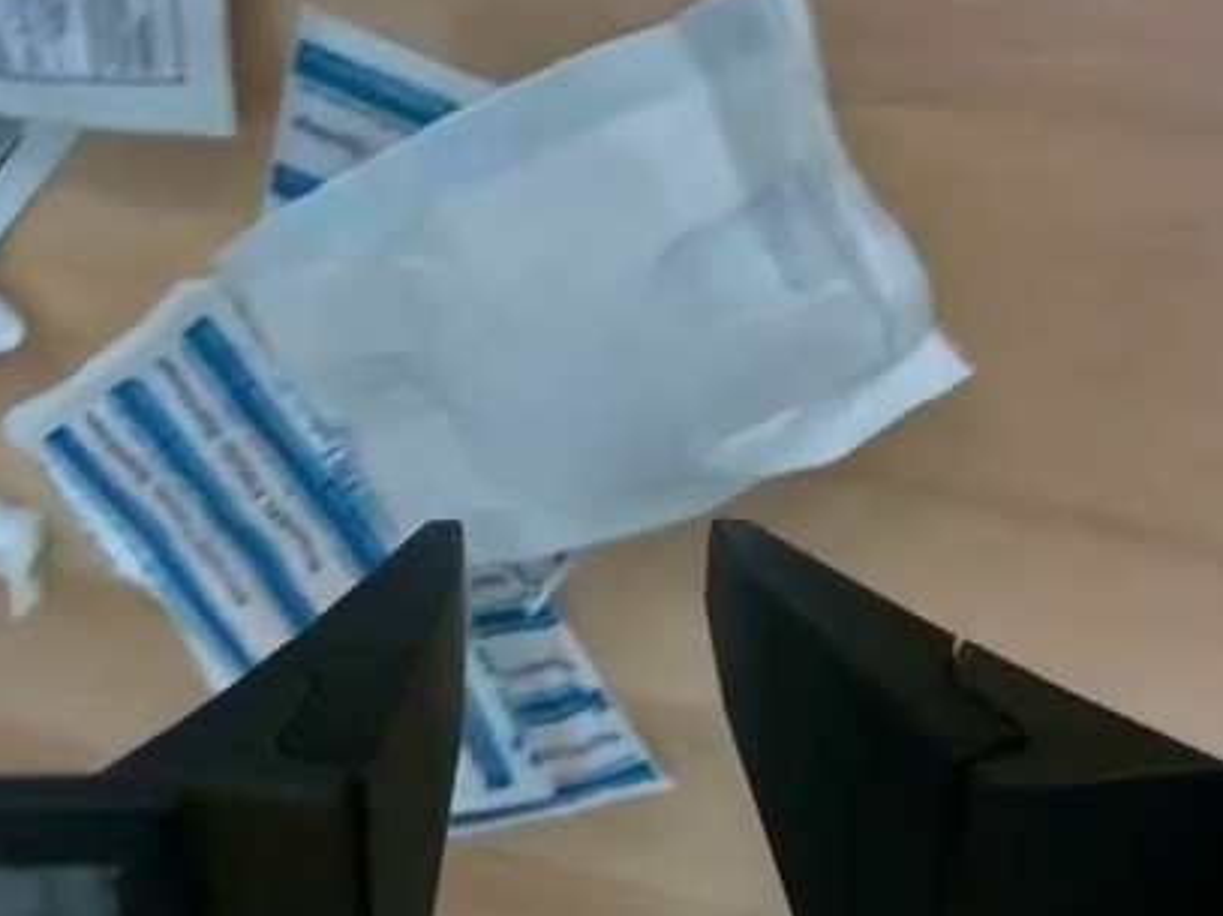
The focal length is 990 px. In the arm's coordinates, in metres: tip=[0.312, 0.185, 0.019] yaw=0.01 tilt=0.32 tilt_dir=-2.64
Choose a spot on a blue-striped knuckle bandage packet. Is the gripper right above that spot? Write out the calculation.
Blue-striped knuckle bandage packet: at (214, 491)
Going straight down, the gripper lands at: (648, 464)
Gap right in the picture ≈ -0.066 m
Gap up in the picture ≈ -0.015 m
Picture right, in the arm's axes = (cos(yaw), sin(yaw)) = (cos(0.01), sin(0.01)) = (1.000, 0.010)
Picture up, in the arm's axes = (-sin(yaw), cos(yaw)) = (-0.010, 1.000)
Move = gap right · picture right + gap up · picture up = -0.066 · (1.000, 0.010) + (-0.015) · (-0.010, 1.000) = (-0.066, -0.016) m
Goal = tip + move = (0.312, 0.185) + (-0.066, -0.016) = (0.246, 0.169) m
Distance to move = √((-0.066)² + (-0.016)²) = 0.068 m
Lined up (within 0.02 m)? 0.068 ≥ 0.02, so no
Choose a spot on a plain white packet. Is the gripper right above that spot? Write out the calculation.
Plain white packet: at (590, 301)
Going straight down, the gripper lands at: (648, 464)
Gap right in the picture ≈ -0.008 m
Gap up in the picture ≈ 0.023 m
Picture right, in the arm's axes = (cos(yaw), sin(yaw)) = (cos(0.01), sin(0.01)) = (1.000, 0.010)
Picture up, in the arm's axes = (-sin(yaw), cos(yaw)) = (-0.010, 1.000)
Move = gap right · picture right + gap up · picture up = -0.008 · (1.000, 0.010) + 0.023 · (-0.010, 1.000) = (-0.008, 0.023) m
Goal = tip + move = (0.312, 0.185) + (-0.008, 0.023) = (0.304, 0.208) m
Distance to move = √((-0.008)² + 0.023²) = 0.024 m
Lined up (within 0.02 m)? 0.024 ≥ 0.02, so no
